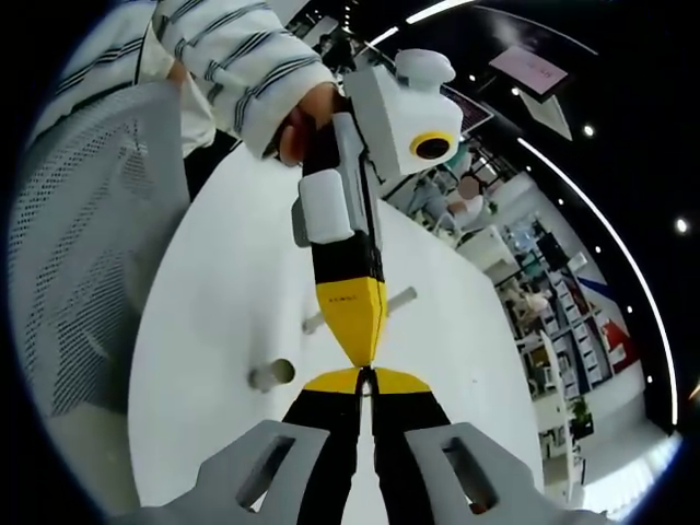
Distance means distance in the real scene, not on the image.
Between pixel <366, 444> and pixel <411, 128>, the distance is 30.2 cm.
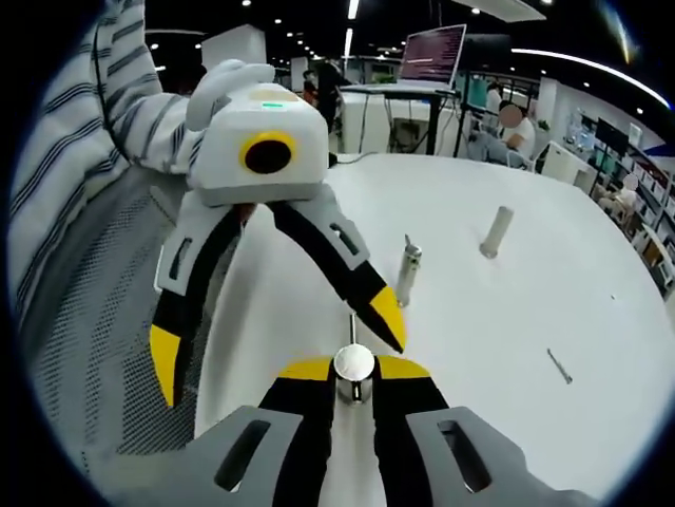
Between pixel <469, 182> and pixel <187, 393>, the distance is 56.3 cm.
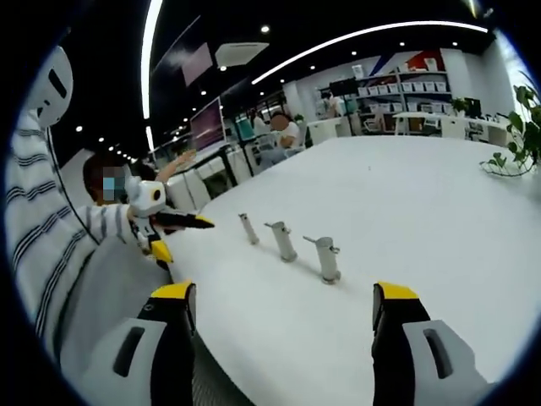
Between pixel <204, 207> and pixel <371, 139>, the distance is 92.0 cm.
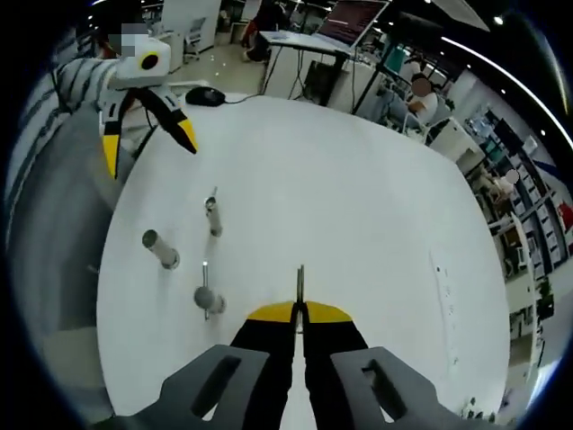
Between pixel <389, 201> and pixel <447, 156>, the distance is 307.9 cm.
